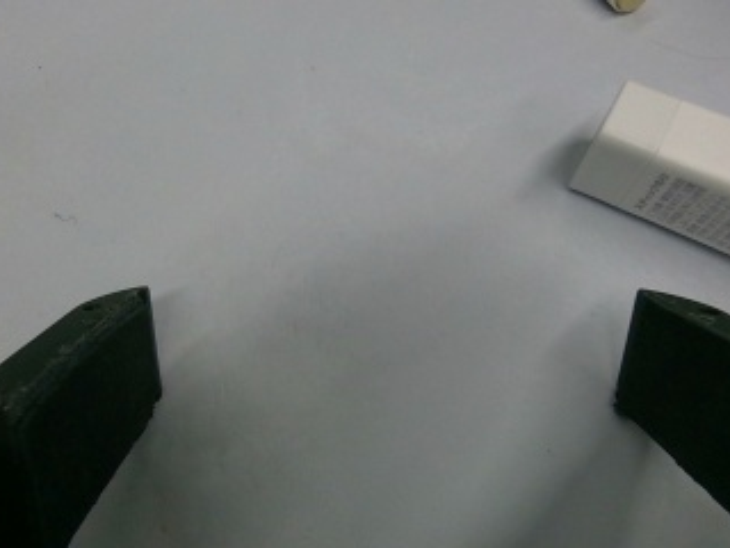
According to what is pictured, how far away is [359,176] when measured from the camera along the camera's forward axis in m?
0.122

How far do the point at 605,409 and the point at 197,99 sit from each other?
0.123 meters

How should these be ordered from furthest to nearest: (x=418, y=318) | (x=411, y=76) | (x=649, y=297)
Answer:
1. (x=411, y=76)
2. (x=418, y=318)
3. (x=649, y=297)

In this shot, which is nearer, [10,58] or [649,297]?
[649,297]

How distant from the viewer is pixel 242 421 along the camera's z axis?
9.7cm

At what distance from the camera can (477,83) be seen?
13.7 centimetres

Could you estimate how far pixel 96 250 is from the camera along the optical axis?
0.368ft

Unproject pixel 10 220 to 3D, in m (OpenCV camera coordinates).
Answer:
(-0.085, -0.013, 0.115)

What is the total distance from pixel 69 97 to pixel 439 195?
0.104 meters

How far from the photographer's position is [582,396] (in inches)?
3.96

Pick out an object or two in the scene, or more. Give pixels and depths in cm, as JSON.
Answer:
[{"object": "block", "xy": [717, 190], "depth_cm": 10.1}]

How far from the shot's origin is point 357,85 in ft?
0.443

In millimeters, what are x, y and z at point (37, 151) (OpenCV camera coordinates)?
(-85, -32, 124)

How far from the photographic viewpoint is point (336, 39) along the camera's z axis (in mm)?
143

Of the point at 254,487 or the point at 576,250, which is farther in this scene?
the point at 576,250

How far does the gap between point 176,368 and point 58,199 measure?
55mm

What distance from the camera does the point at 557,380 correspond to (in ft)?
0.334
